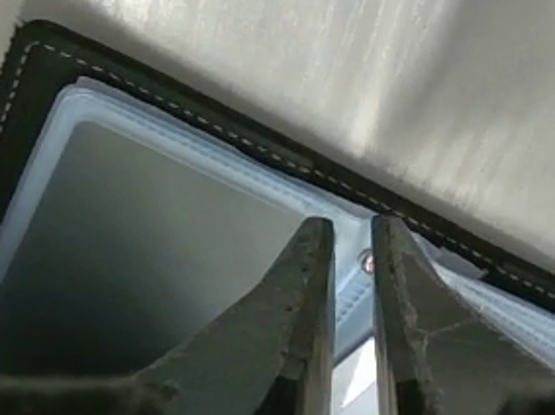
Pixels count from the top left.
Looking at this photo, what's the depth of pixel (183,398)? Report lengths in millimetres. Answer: 76 mm
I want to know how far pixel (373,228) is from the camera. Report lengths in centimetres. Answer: 15.9 cm
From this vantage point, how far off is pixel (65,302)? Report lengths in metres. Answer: 0.189 m
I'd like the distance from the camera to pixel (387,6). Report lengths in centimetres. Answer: 14.3 cm
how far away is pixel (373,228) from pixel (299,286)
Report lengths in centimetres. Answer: 5.2 cm
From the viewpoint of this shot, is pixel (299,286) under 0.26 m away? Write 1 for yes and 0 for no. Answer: 1
